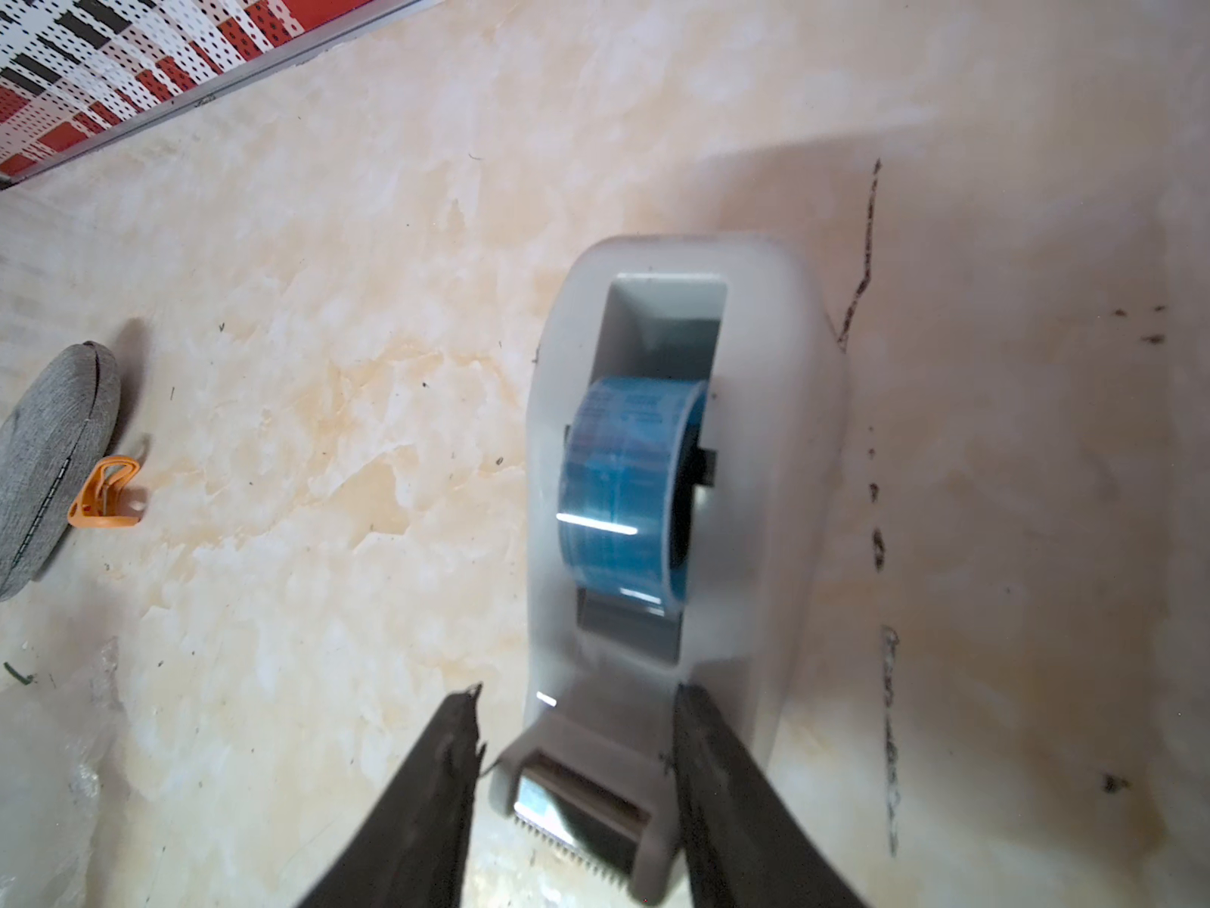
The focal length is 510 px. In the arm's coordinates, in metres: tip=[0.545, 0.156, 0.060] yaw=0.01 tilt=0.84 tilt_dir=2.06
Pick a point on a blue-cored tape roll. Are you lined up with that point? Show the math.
Blue-cored tape roll: at (635, 424)
Going straight down, the gripper lands at: (599, 720)
Error right in the image: about 0.019 m
Error up in the image: about 0.050 m
Image right, in the arm's axes = (cos(yaw), sin(yaw)) = (cos(0.01), sin(0.01)) = (1.000, 0.010)
Image up, in the arm's axes = (-sin(yaw), cos(yaw)) = (-0.010, 1.000)
Move = error right * image right + error up * image up = 0.019 * (1.000, 0.010) + 0.050 * (-0.010, 1.000) = (0.018, 0.050) m
Target = tip + move = (0.545, 0.156) + (0.018, 0.050) = (0.563, 0.206) m
Distance to move = sqrt(0.018^2 + 0.050^2) = 0.053 m
Lined up (within 0.02 m)? 0.053 >= 0.02, so no
